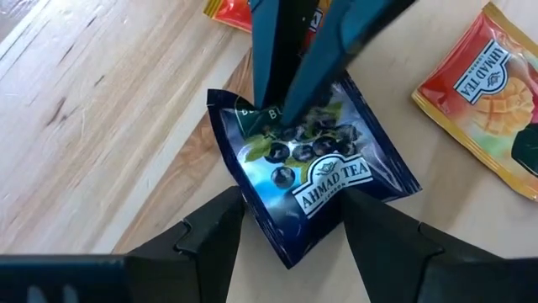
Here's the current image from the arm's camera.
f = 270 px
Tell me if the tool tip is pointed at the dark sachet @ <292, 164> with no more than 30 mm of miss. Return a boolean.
True
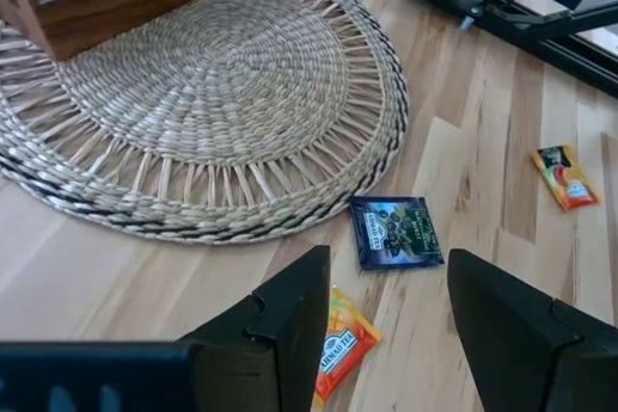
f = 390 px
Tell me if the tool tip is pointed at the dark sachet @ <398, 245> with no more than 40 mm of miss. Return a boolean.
False
